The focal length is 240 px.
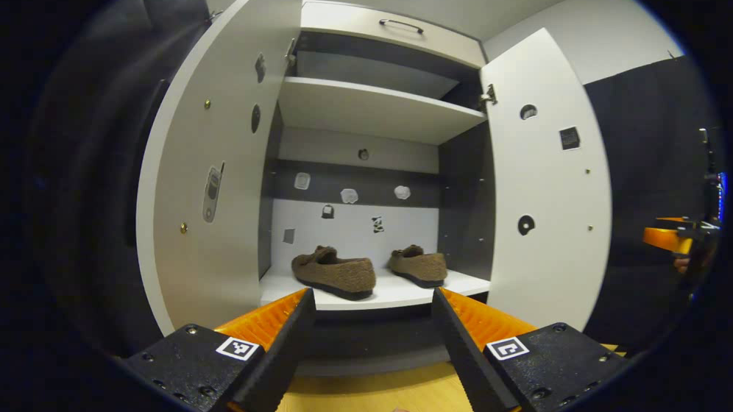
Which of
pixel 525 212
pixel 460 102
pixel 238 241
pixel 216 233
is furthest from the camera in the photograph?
pixel 460 102

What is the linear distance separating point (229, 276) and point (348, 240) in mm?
433

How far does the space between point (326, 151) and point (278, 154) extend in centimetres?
13.1

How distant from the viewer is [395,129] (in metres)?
0.603

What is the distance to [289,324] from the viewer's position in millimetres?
102

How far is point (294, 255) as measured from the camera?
59.1cm

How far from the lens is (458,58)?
1.484ft

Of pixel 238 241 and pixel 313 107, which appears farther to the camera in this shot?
pixel 313 107

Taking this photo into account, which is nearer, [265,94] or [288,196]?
[265,94]

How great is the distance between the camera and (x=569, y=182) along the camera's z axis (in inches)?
10.78

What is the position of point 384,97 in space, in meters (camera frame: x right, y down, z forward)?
(0.036, -0.254, 0.439)

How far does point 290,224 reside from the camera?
591 mm

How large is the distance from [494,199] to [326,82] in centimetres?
45.1

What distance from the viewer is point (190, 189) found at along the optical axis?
0.126m

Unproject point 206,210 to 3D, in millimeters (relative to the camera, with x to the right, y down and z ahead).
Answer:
(-126, 7, 154)

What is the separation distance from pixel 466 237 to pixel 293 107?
0.554 metres

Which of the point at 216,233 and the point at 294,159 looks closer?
the point at 216,233

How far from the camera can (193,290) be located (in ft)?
0.397

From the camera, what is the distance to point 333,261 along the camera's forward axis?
0.460 m

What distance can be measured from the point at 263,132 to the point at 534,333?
38.5 cm

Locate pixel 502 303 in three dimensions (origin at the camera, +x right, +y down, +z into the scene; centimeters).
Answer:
(27.4, 23.4, 38.7)

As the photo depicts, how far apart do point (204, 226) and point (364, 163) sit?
52.8 cm

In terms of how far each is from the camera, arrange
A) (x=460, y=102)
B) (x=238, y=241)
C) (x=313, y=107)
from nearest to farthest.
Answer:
(x=238, y=241) < (x=313, y=107) < (x=460, y=102)
